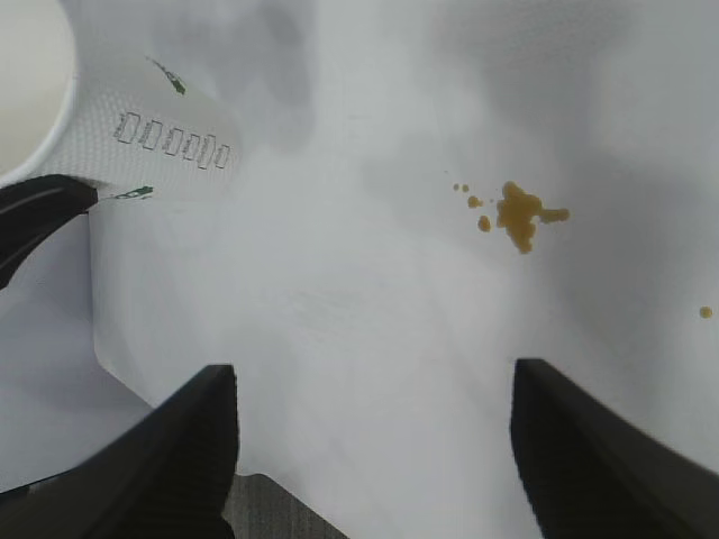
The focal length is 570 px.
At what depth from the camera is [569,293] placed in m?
0.29

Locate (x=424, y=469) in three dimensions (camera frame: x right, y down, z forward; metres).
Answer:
(0.039, 0.135, 0.368)

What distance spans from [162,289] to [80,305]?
0.27 m

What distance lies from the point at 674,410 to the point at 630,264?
0.227 feet

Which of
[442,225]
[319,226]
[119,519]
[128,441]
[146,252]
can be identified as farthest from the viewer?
[146,252]

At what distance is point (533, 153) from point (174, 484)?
259mm

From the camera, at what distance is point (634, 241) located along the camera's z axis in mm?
270

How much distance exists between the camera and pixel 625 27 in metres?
0.27

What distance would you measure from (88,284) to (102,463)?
2.584ft

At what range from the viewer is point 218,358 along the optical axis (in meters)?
0.53

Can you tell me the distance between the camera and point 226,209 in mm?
504

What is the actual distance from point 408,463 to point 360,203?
0.572ft

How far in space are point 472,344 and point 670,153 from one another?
14.5 cm

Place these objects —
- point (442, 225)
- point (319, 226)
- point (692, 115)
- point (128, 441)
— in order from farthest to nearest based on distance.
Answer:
point (319, 226) → point (442, 225) → point (692, 115) → point (128, 441)

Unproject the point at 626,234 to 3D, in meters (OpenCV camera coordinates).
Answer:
(0.123, -0.011, 0.272)

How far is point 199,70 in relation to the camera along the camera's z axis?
0.52 meters

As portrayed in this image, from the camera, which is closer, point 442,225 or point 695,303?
point 695,303

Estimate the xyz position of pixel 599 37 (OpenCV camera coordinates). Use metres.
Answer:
(0.112, -0.104, 0.276)

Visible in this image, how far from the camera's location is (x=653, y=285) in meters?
0.27

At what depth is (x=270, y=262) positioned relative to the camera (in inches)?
18.31

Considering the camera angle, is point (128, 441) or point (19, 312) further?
point (19, 312)

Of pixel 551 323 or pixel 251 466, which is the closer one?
pixel 551 323

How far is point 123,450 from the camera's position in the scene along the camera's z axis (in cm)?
8.6
